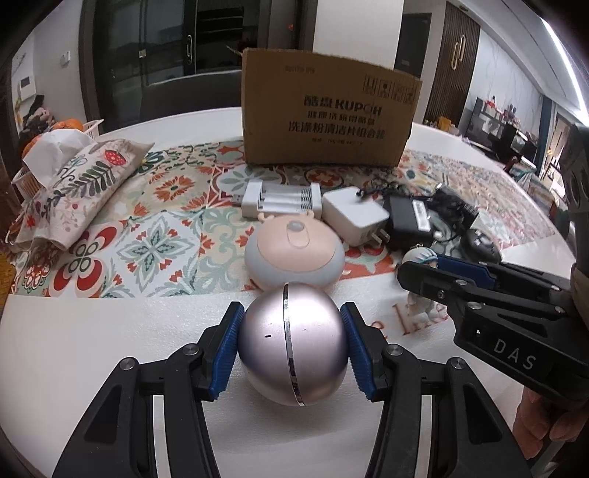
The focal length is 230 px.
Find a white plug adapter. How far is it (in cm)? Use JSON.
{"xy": [356, 220], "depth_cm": 18.0}
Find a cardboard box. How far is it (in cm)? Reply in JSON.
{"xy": [309, 107], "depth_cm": 21.9}
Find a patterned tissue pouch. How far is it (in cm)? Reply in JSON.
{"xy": [115, 158], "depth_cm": 21.0}
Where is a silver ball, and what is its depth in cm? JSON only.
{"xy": [291, 341], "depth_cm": 8.6}
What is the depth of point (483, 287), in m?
0.106
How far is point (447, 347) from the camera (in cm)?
13.0
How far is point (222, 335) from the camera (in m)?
0.088
